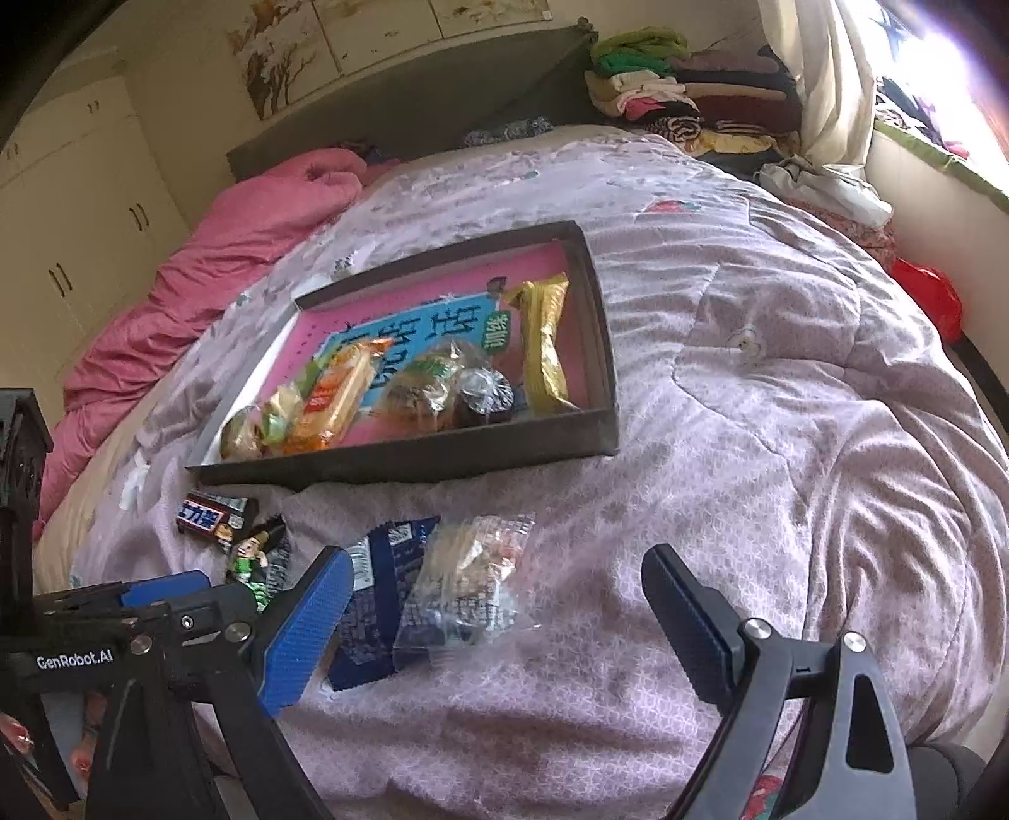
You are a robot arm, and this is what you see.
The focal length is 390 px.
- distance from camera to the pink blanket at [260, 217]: 61.6cm
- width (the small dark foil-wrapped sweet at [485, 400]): 2.6cm
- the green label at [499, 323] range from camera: 26.1cm
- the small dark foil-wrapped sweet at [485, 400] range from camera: 16.8cm
